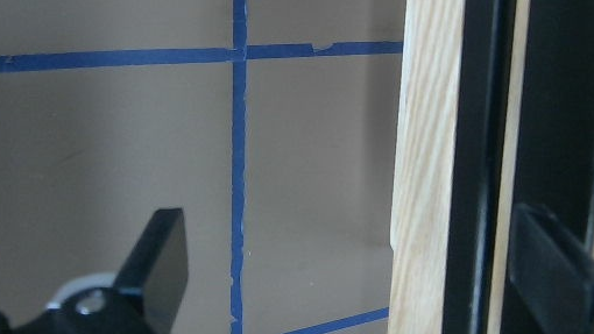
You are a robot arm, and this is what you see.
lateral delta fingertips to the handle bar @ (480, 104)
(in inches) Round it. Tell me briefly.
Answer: For the handle bar @ (480, 104): 1 inch to the right.
